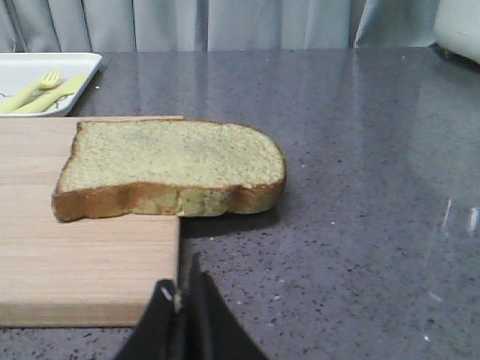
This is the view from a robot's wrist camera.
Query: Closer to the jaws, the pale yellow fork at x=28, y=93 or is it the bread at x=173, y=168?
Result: The bread.
